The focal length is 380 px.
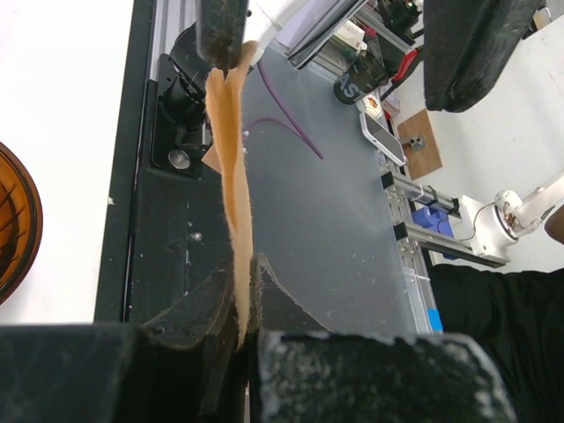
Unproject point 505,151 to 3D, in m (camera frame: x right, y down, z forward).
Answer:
(1.229, -0.332, 2.166)

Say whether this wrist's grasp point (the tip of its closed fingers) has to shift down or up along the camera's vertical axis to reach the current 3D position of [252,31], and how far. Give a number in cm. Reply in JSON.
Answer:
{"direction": "up", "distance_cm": 21.0}

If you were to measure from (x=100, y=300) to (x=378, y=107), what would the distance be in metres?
0.761

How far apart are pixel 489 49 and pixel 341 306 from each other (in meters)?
0.538

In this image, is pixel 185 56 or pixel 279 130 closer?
pixel 185 56

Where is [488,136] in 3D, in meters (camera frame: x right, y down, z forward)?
(1.190, -0.435, 2.266)

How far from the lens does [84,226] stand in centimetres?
38.6

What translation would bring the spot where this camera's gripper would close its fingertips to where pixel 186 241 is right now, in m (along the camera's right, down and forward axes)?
(-0.103, 0.018, 0.306)

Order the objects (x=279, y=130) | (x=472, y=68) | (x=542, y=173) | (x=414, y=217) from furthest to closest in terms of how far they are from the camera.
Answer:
(x=542, y=173), (x=414, y=217), (x=279, y=130), (x=472, y=68)

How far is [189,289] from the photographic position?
0.430m

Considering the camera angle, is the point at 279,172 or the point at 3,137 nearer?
the point at 3,137

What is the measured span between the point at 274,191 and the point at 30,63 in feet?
1.169

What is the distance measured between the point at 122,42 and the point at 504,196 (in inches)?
34.08

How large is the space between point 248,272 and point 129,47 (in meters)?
0.527

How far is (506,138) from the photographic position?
2179mm

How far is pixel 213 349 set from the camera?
63 mm

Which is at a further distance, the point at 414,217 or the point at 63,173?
the point at 414,217

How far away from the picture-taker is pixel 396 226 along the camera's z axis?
30.53 inches

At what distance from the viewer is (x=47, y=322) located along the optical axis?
0.328 m

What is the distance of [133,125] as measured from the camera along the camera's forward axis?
1.574ft

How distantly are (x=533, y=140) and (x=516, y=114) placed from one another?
196mm

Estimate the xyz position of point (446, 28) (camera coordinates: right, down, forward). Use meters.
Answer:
(0.037, -0.041, 0.088)

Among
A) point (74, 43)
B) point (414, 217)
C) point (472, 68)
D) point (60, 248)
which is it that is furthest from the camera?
point (414, 217)

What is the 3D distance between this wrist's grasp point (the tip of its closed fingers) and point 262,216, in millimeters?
411

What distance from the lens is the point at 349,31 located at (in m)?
1.042

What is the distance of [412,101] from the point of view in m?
2.811

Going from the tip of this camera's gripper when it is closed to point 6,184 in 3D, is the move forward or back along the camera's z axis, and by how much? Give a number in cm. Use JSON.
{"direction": "forward", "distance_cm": 2.4}
